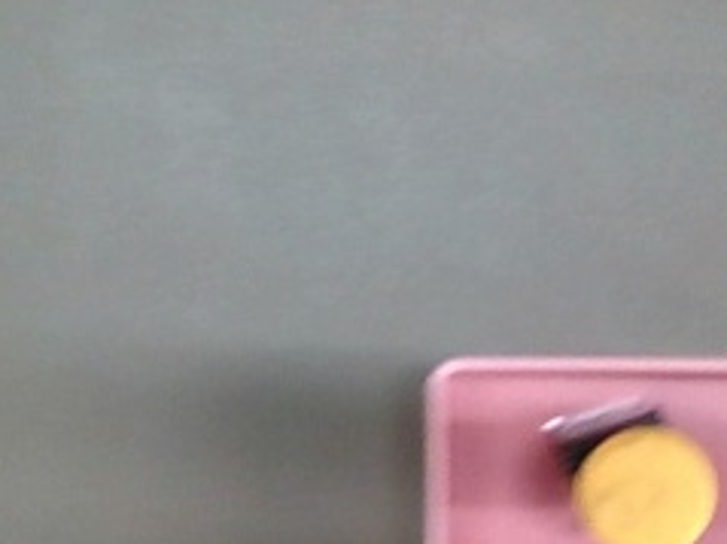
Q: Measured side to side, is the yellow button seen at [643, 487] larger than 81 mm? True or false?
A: False.
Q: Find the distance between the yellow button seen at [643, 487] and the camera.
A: 34 cm.
